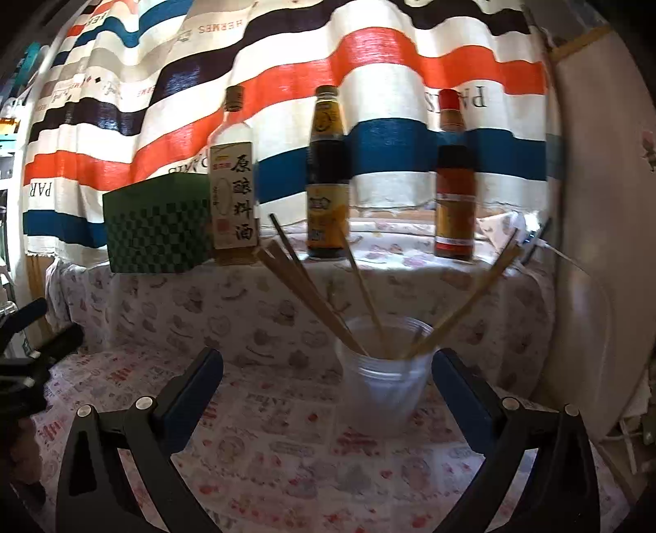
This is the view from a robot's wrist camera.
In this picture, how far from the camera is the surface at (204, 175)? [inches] 12.4 inches
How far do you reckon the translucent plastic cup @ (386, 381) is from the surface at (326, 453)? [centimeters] 9.6 centimeters
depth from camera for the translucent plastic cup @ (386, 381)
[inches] 7.3 inches
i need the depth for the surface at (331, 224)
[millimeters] 313 millimeters
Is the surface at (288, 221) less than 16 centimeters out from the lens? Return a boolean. false
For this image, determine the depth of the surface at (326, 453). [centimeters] 19.4 centimeters
